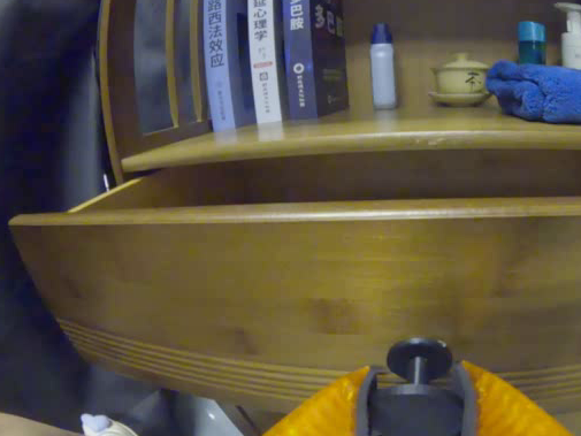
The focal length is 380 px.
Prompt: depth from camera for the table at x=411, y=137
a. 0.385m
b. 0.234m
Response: b. 0.234m

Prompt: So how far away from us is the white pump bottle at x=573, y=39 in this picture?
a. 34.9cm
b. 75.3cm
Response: a. 34.9cm

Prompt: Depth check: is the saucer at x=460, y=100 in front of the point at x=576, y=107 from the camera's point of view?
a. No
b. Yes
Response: a. No

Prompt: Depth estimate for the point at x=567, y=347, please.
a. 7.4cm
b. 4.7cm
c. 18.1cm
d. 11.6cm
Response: d. 11.6cm

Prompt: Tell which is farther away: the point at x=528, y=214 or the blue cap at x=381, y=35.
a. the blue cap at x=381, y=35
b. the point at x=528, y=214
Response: a. the blue cap at x=381, y=35

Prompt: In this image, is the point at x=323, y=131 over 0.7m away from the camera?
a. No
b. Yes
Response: a. No

